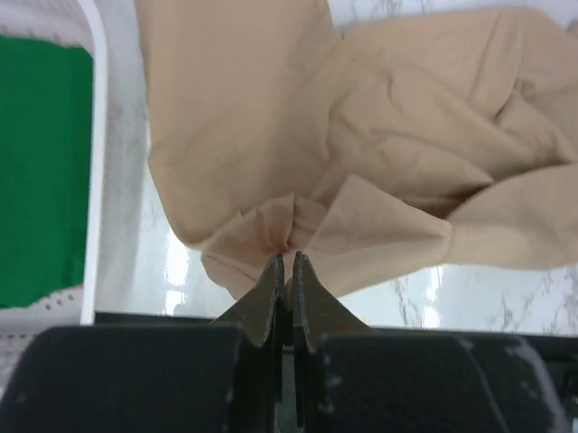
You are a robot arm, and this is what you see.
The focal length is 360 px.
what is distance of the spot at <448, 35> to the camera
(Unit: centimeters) about 38.5 cm
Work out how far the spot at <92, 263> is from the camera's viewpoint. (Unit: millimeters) about 280 mm
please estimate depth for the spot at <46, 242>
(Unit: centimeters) about 29.1 cm
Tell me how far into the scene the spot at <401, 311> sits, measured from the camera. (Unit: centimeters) about 43.5 cm
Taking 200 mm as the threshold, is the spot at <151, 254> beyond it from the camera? yes
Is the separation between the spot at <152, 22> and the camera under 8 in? no
